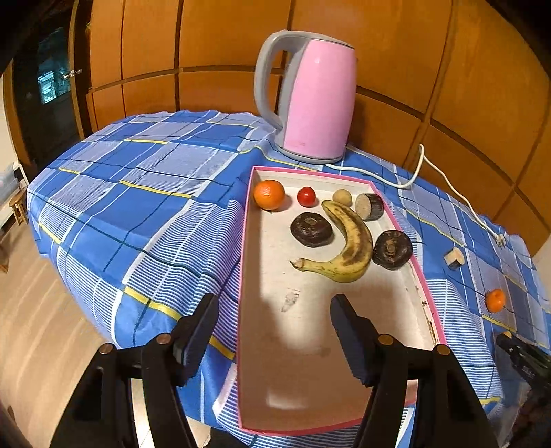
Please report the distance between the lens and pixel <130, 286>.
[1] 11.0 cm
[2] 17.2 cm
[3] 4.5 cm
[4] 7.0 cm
[2] 17.2 cm
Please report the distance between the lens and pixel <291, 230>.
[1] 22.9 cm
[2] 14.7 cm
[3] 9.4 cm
[1] 22.9 cm
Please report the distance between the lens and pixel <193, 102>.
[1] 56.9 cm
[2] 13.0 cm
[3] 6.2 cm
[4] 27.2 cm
[1] 56.9 cm
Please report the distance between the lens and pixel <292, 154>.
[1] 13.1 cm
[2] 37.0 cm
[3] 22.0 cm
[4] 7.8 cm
[2] 37.0 cm
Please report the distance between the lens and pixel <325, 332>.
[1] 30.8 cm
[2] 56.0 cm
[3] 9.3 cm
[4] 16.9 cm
[4] 16.9 cm
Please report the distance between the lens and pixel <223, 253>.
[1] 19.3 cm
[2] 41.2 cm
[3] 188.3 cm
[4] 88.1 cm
[1] 19.3 cm
